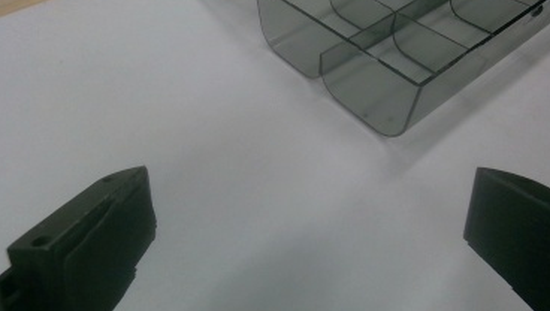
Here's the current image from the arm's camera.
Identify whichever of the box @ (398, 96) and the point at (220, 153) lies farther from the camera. The point at (220, 153)
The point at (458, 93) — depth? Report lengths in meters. 0.189 meters
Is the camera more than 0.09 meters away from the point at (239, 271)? Yes
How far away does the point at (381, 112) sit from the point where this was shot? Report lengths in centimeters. 16.3 centimeters
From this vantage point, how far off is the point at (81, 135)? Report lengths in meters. 0.193 meters
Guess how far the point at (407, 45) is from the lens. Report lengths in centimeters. 21.3 centimeters
